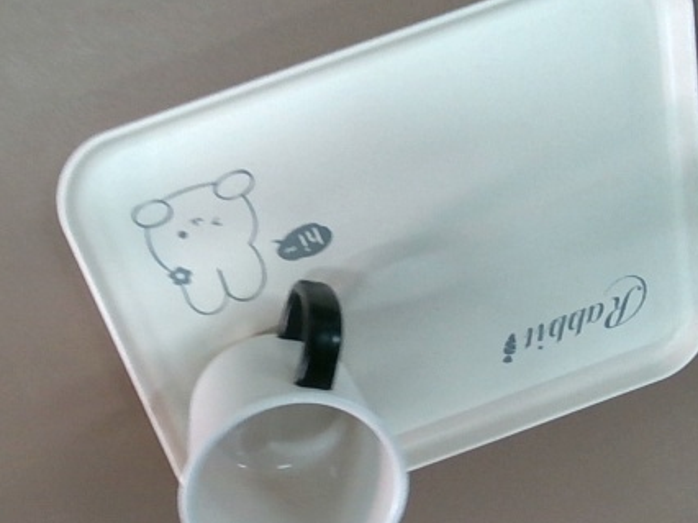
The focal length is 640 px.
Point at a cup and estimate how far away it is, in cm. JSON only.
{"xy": [295, 489], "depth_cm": 34.5}
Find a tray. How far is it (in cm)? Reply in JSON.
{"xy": [523, 177], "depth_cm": 31.3}
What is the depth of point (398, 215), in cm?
31.3
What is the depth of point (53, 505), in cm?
34.6
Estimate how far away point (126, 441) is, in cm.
33.8
